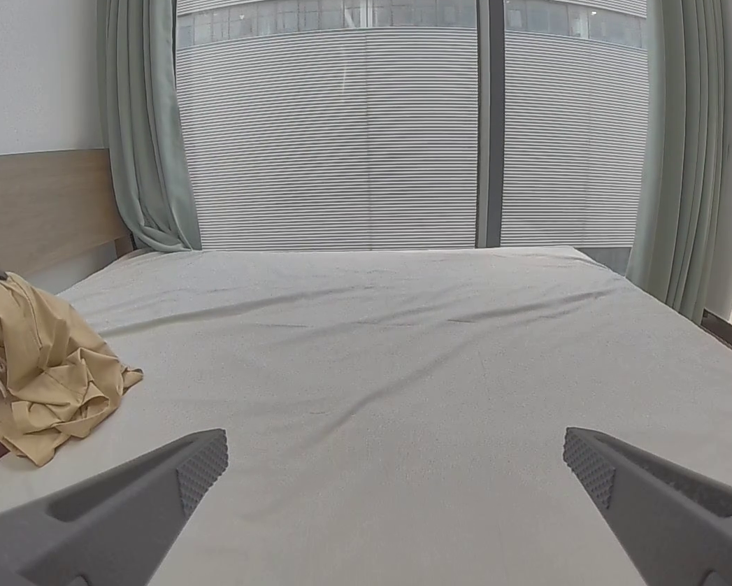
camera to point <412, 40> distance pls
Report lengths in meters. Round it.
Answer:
Approximately 1.29 m
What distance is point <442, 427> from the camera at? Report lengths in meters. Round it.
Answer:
Approximately 0.51 m
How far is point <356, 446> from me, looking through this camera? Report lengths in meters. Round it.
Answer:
Approximately 0.49 m
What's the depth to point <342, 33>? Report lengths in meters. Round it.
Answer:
Approximately 1.30 m
